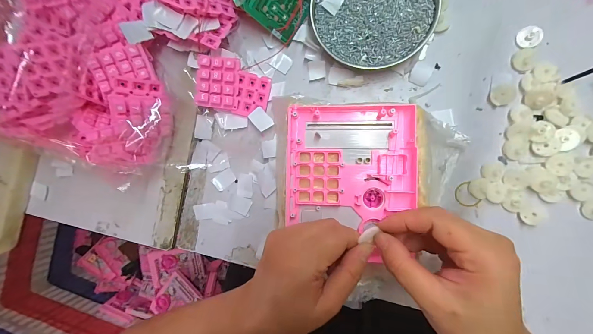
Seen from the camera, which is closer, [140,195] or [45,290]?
[140,195]

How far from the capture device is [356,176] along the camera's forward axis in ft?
0.905

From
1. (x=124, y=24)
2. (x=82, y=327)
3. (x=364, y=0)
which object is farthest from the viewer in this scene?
(x=82, y=327)

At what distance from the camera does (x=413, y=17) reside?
279 millimetres

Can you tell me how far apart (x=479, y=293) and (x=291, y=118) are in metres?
0.213

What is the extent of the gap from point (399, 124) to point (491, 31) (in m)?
0.160

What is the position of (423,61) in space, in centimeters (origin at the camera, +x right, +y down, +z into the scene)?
(14.7, -12.2, 29.4)

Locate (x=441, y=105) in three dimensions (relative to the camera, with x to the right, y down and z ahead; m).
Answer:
(0.168, -0.072, 0.294)

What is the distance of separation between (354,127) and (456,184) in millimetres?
136

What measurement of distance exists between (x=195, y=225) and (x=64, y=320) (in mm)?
918

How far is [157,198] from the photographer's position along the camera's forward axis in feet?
1.078

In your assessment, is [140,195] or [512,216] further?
[140,195]

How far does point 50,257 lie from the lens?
939 mm

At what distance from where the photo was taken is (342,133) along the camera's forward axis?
0.917ft

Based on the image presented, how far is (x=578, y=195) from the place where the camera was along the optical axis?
0.274 m

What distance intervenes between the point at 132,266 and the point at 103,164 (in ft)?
2.682

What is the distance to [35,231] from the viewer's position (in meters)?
0.856

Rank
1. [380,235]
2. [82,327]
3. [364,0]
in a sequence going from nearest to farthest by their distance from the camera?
[380,235], [364,0], [82,327]

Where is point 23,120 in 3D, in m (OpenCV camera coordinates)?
(-0.306, -0.052, 0.284)

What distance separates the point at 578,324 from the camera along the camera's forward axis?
273 millimetres

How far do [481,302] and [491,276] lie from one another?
0.058ft

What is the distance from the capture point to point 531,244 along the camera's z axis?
28.5cm

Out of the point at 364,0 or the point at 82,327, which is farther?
the point at 82,327
